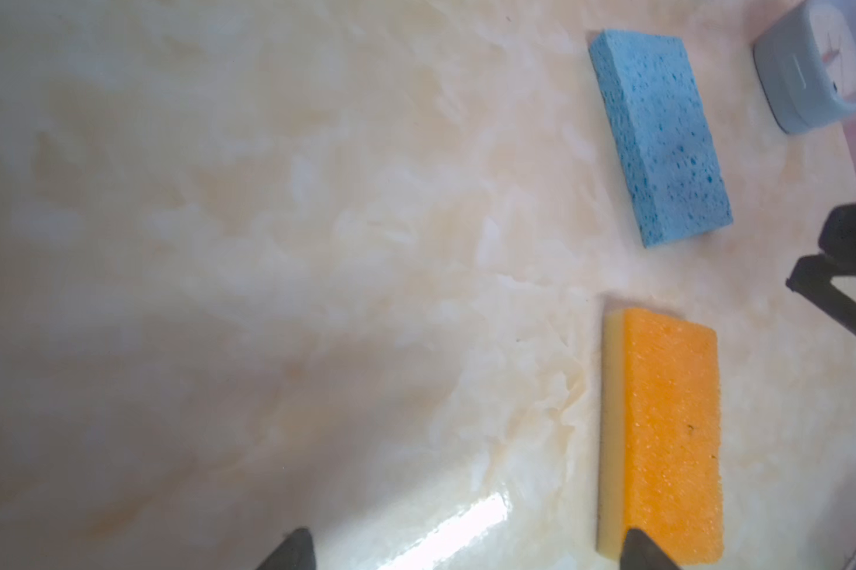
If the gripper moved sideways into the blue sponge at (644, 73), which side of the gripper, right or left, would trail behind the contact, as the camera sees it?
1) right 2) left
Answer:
2
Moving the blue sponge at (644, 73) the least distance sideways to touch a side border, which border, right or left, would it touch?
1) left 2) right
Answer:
2
